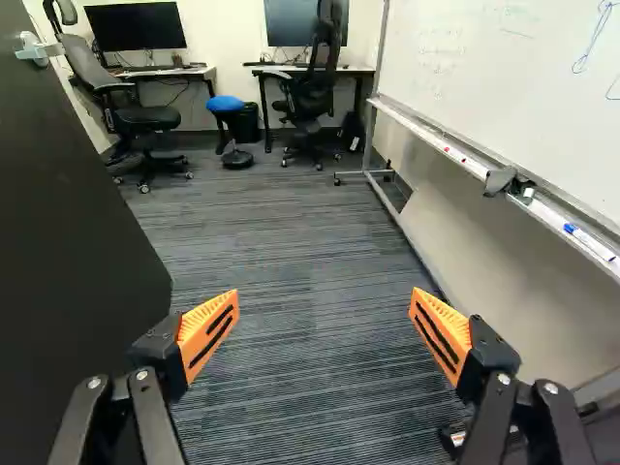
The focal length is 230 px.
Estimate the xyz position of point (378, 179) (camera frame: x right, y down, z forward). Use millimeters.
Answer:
(569, -602, 2181)

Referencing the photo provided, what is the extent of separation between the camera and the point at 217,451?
73.9cm

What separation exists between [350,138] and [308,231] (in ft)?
5.683

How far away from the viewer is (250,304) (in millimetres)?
1161

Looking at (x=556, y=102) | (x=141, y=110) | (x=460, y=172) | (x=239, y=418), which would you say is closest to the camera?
(x=556, y=102)

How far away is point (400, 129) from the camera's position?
195.1cm

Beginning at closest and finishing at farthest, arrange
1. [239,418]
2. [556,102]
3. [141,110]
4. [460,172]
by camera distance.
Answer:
[556,102] → [239,418] → [460,172] → [141,110]

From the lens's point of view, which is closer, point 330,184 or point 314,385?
point 314,385

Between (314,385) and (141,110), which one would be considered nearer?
(314,385)

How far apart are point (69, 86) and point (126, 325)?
9.058ft

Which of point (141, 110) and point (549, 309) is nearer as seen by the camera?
point (549, 309)

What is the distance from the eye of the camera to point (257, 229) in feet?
5.300

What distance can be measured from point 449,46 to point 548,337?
1.151 m

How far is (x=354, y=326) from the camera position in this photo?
3.529 feet

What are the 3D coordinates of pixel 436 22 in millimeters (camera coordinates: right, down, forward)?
(513, -958, 975)

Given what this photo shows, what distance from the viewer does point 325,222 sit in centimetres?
168.4

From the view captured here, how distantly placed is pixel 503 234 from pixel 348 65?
8.620 ft

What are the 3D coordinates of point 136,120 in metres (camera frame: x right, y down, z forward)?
(-1.366, -0.920, 1.699)

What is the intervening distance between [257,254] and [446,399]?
45.55 inches

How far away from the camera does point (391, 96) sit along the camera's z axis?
1449 millimetres

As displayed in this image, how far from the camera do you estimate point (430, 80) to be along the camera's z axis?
1060 mm

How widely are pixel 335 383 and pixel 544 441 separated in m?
0.937

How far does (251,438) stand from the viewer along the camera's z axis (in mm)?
769
